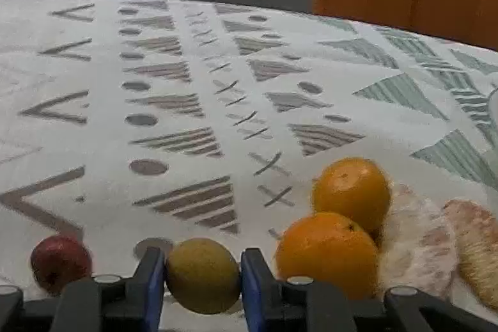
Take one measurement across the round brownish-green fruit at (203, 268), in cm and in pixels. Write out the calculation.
Real size ≈ 2.2 cm
Edges: (203, 238), (203, 313)
Size in pixels = 313 − 238 = 75 px
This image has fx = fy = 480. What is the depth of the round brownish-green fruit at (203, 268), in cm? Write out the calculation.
Depth = focal length × real size ÷ size in pixels = 480 × 2.2 ÷ 75 = 14.1 cm
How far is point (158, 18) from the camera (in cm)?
42.0
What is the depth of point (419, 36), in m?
0.501
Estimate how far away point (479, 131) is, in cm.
32.9
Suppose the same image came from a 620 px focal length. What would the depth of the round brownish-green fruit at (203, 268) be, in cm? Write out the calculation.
Depth = focal length × real size ÷ size in pixels = 620 × 2.2 ÷ 75 = 18.2 cm
